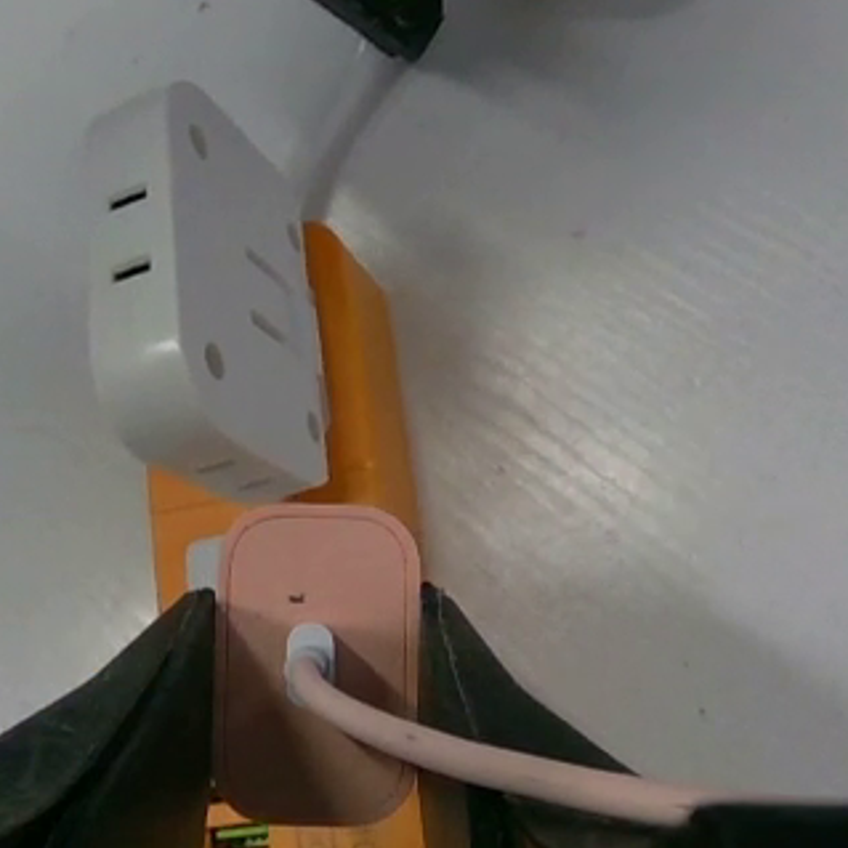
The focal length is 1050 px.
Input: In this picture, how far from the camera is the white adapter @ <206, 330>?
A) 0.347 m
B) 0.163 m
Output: B)
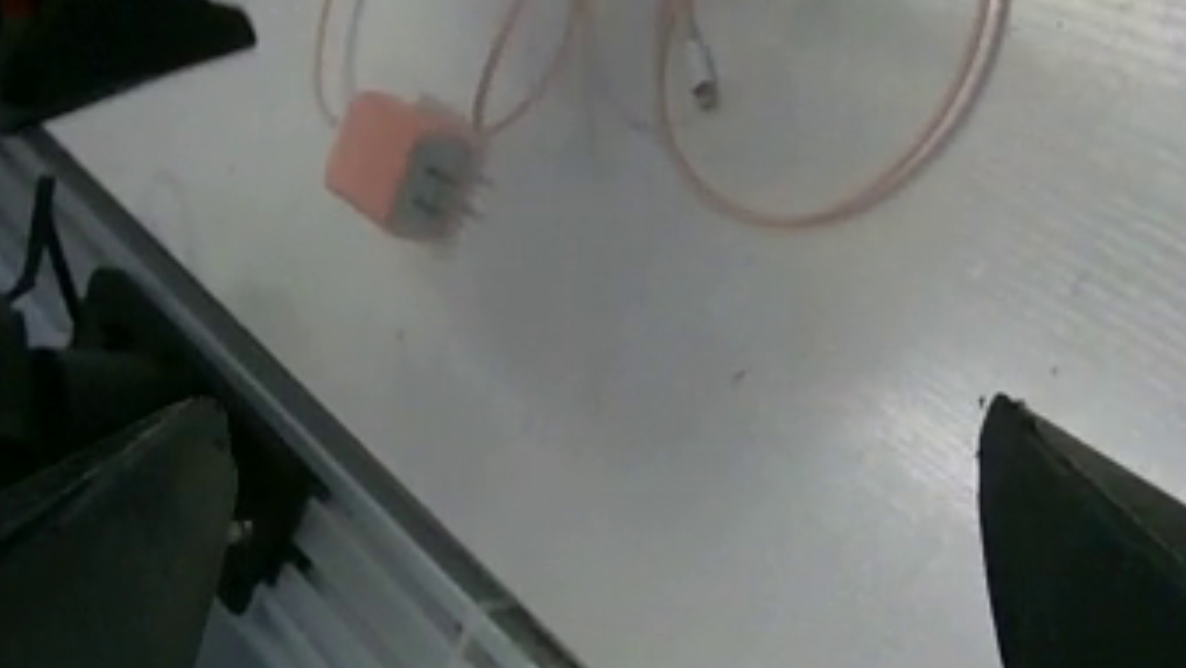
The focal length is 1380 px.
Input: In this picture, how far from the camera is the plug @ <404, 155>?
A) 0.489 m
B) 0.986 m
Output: A)
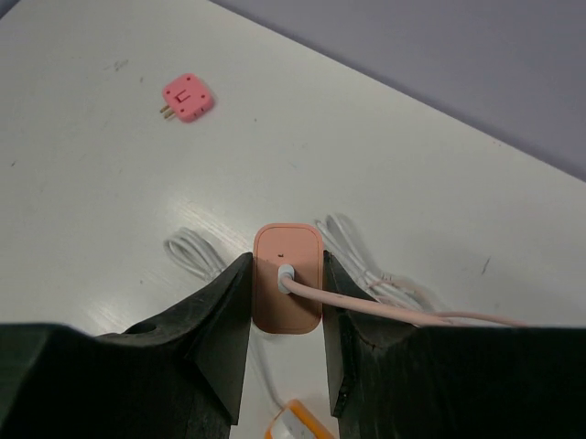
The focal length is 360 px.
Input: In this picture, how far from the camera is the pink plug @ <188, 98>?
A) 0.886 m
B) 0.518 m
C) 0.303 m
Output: B)
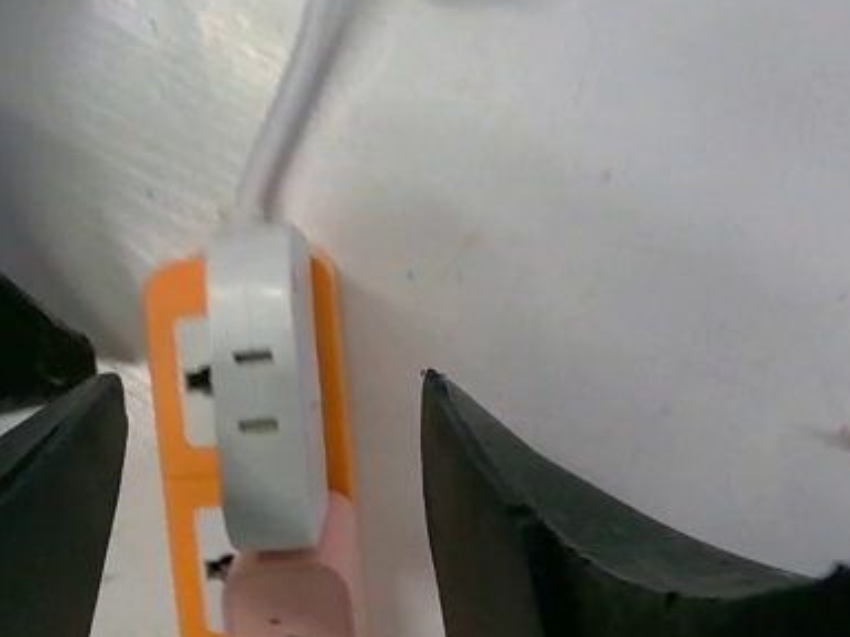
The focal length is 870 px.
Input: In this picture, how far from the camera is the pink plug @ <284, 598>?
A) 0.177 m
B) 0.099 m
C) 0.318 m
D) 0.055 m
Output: A)
